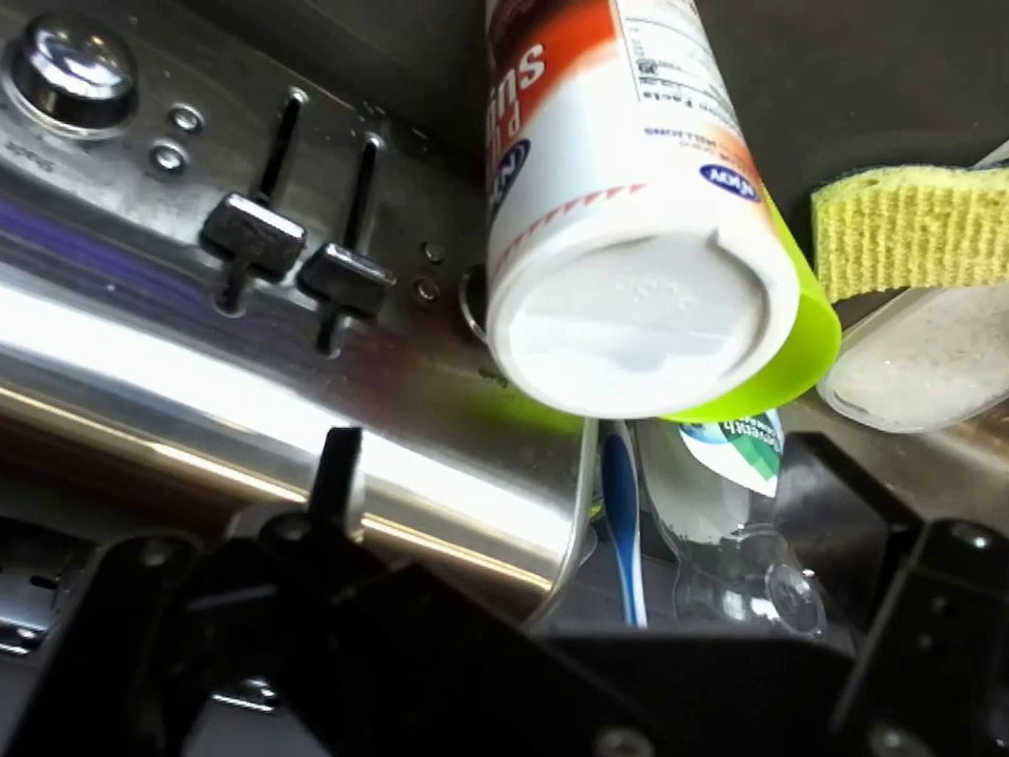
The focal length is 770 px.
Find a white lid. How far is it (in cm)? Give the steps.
Pixel: (638, 322)
Endpoints: (488, 325), (792, 321)
Apparent size = √((792 - 488)² + (325 - 321)²) = 304 px
Actual size ≈ 7.7 cm
Depth = focal length × actual size / apparent size = 770 × 7.7 / 304 = 19.5 cm
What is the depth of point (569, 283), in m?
0.192
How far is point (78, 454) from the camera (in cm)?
22.3
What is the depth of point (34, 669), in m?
0.361
